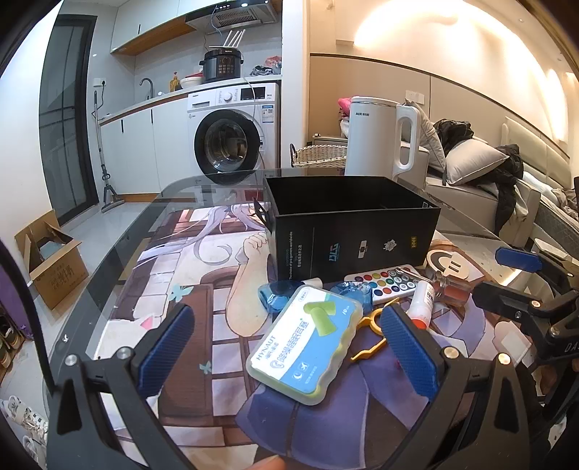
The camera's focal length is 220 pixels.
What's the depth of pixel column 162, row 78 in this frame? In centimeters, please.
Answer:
approximately 151.0 centimeters
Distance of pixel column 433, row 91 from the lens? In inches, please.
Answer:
approximately 49.7 inches
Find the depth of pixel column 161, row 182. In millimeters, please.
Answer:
approximately 1573 millimeters
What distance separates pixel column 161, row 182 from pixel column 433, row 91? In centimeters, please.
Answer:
approximately 242.6 centimeters
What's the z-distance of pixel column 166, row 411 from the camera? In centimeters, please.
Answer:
approximately 9.5 centimeters
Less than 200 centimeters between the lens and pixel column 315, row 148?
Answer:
yes
